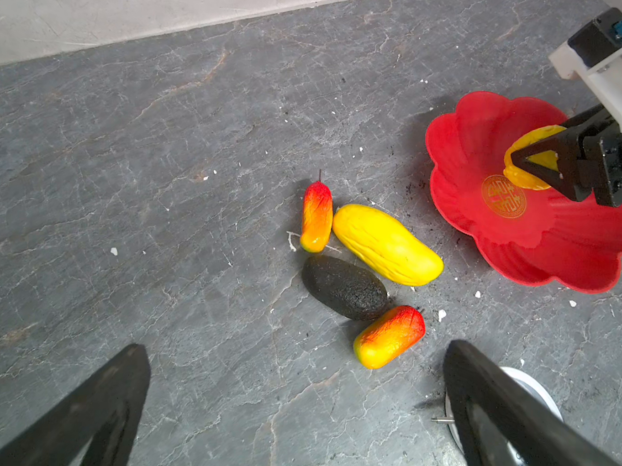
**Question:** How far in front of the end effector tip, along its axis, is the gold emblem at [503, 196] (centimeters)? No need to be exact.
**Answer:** around 30 centimeters

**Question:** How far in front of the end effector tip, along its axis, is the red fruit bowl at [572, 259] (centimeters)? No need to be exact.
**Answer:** around 22 centimeters

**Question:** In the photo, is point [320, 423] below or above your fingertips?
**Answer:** below

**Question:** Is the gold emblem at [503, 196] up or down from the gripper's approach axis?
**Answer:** down

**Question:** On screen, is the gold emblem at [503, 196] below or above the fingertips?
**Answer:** above

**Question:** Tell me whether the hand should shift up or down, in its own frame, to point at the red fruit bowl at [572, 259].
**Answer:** down

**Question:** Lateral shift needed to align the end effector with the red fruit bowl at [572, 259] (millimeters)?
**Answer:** right by 319 millimeters

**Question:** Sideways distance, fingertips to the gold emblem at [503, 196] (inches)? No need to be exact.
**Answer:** right by 11 inches

